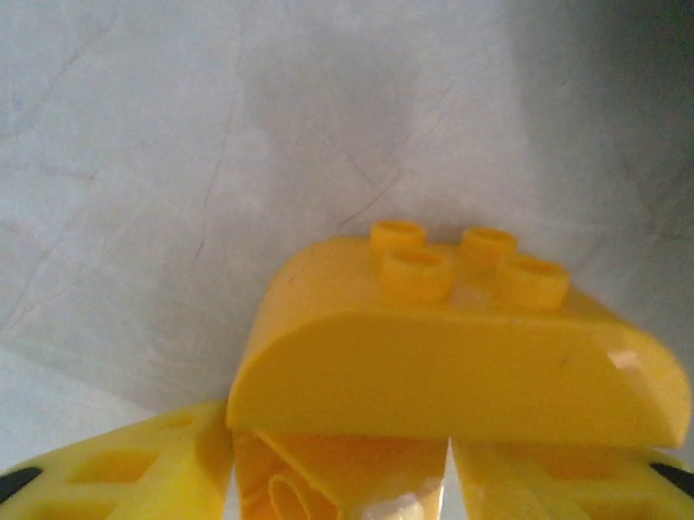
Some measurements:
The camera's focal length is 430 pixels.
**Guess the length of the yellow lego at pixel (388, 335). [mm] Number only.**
55

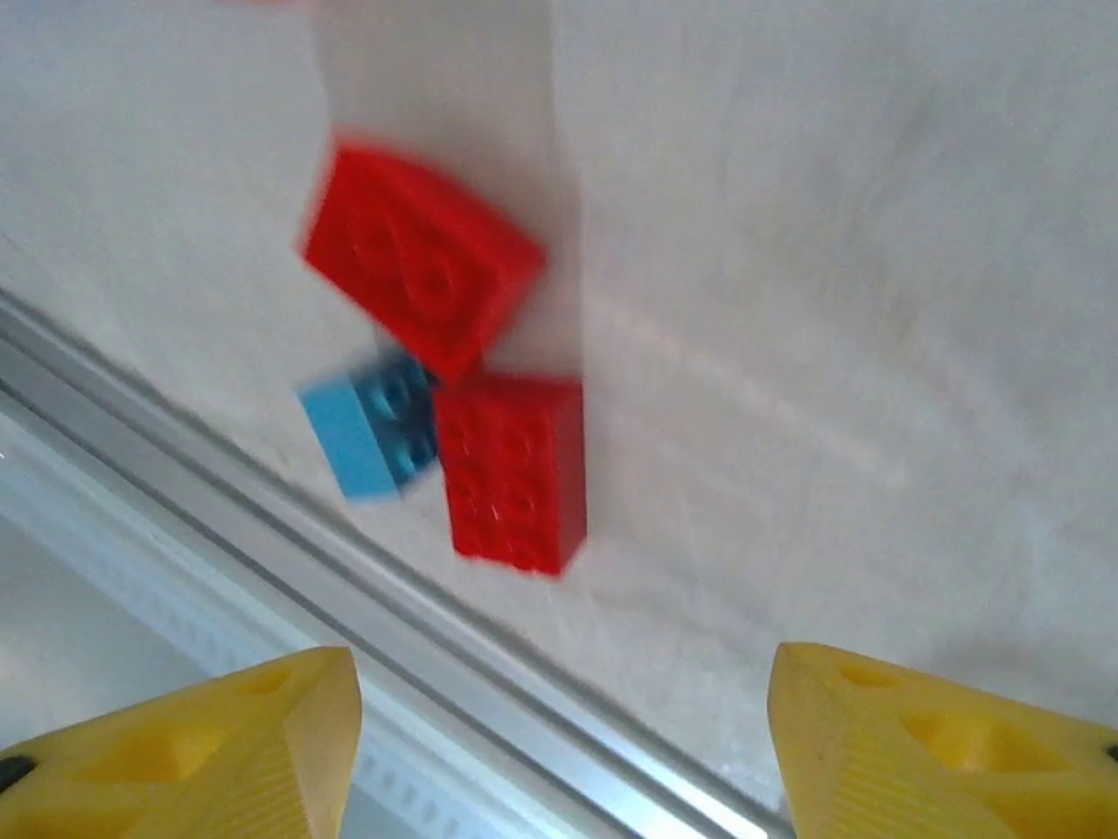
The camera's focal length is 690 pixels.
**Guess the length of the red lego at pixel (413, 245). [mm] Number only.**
49

